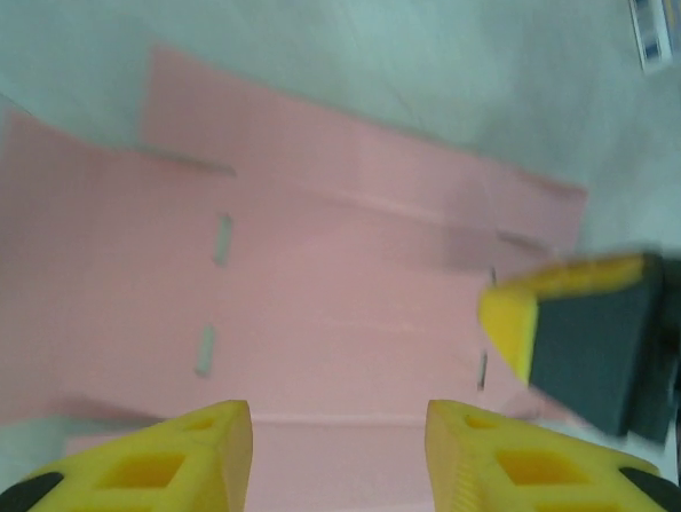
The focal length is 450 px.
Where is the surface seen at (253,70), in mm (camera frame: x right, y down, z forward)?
(-38, -81, 194)

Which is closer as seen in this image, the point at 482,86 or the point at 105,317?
the point at 105,317

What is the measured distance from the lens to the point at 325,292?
205 millimetres

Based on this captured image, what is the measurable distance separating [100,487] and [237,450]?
0.03 metres

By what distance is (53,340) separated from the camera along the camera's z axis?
0.518 feet

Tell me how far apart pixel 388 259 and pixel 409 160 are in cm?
5.1

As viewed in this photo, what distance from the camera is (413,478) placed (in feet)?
0.73

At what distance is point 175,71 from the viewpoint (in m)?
0.18

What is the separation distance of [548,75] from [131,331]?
0.888ft

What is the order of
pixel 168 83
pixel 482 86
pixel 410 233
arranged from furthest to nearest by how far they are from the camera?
pixel 482 86, pixel 410 233, pixel 168 83

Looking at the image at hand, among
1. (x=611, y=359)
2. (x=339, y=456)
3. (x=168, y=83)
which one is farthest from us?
(x=339, y=456)

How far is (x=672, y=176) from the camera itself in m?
0.33

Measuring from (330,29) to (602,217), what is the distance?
20.9cm

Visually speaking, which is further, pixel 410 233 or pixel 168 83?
pixel 410 233

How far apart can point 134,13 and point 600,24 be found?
28.8 cm

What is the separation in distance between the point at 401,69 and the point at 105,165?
146 mm

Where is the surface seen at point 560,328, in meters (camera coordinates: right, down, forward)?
(0.078, 0.026, 0.159)

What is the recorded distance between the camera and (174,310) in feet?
0.58

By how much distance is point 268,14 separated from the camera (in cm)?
19.8

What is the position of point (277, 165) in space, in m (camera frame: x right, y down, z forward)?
(-0.028, -0.040, 0.197)

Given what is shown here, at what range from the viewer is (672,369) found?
14.6 cm

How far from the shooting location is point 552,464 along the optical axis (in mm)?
70

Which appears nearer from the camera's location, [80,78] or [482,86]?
[80,78]
